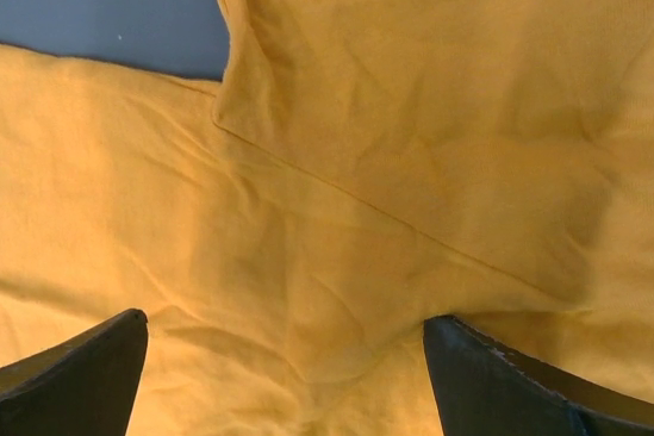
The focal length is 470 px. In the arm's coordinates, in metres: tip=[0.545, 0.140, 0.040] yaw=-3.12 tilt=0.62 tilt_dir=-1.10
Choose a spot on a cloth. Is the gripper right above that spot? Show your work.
Cloth: at (418, 145)
Going straight down, the gripper lands at: (295, 304)
Error right in the image ≈ 0.036 m
Error up in the image ≈ 0.055 m
Image right, in the arm's axes = (cos(yaw), sin(yaw)) = (cos(-3.12), sin(-3.12)) = (-1.000, -0.022)
Image up, in the arm's axes = (-sin(yaw), cos(yaw)) = (0.022, -1.000)
Move = error right × image right + error up × image up = 0.036 × (-1.000, -0.022) + 0.055 × (0.022, -1.000) = (-0.035, -0.056) m
Target = tip + move = (0.545, 0.140) + (-0.035, -0.056) = (0.510, 0.084) m
Length of the move = √((-0.035)² + (-0.056)²) = 0.066 m
Lined up (within 0.02 m)? 0.066 ≥ 0.02, so no
